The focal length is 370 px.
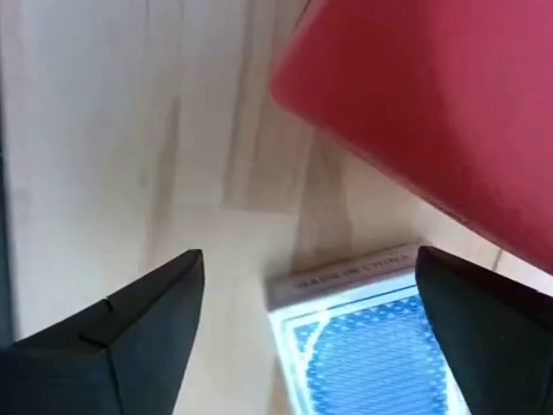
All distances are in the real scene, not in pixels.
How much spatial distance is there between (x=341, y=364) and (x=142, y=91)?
11.4cm

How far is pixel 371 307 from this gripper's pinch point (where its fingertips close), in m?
0.031

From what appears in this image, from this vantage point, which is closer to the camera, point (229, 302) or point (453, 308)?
point (453, 308)

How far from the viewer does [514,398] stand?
0.069m

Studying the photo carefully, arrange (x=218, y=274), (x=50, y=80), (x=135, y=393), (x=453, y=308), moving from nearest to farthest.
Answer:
(x=135, y=393)
(x=453, y=308)
(x=50, y=80)
(x=218, y=274)

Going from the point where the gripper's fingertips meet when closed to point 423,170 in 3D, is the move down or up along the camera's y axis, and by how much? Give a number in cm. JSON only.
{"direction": "up", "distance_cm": 2.3}

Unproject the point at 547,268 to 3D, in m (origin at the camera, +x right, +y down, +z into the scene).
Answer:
(0.045, 0.010, 0.061)

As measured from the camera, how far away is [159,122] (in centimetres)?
12.3

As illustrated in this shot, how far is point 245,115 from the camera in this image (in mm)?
124

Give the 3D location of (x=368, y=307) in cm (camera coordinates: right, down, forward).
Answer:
(3.1, 3.4, 12.7)

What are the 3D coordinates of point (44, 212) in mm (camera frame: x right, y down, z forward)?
(-79, 2, 129)

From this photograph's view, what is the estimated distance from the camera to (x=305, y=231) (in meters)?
0.138

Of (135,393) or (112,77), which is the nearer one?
(135,393)

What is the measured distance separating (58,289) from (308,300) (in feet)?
0.300

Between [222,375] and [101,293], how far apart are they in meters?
0.059

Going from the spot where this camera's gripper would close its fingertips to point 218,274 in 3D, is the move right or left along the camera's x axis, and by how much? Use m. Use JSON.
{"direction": "left", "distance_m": 0.035}

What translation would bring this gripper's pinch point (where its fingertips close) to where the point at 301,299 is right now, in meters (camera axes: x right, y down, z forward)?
(-0.005, 0.013, 0.017)

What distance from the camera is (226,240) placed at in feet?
0.450

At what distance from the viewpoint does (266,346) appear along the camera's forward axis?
15.2 cm

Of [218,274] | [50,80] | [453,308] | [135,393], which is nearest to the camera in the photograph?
[135,393]

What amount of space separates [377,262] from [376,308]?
0.017 m

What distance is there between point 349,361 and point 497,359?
66 mm

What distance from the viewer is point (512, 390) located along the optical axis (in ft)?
0.228

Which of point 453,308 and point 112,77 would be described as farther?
point 112,77

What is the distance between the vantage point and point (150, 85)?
119 millimetres

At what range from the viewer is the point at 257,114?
124mm

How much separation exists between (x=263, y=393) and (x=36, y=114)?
0.135 m
